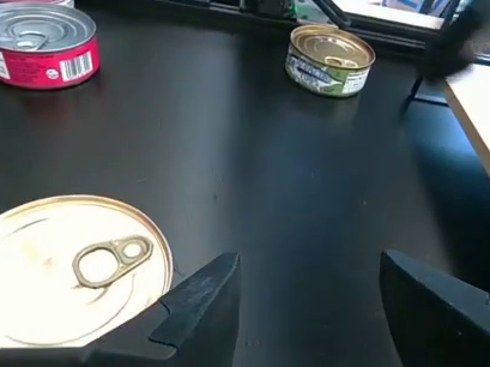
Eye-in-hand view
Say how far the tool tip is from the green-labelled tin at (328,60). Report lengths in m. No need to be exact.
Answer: About 0.31 metres straight-line.
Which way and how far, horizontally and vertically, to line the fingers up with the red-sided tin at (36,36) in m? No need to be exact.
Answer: The offset is 0.20 metres left and 0.07 metres up.
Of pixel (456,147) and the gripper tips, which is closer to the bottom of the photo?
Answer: The gripper tips are nearer the bottom of the photo than pixel (456,147).
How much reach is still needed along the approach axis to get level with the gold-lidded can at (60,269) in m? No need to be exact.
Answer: Around 0.04 metres forward.
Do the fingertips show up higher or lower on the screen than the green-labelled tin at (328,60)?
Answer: In the camera image, the fingertips appear lower than the green-labelled tin at (328,60).
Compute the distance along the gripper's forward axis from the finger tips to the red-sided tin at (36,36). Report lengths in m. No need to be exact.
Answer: Around 0.22 metres to go.
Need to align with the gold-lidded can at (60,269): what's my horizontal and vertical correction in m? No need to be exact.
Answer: Jog 0.10 metres left and 0.02 metres down.
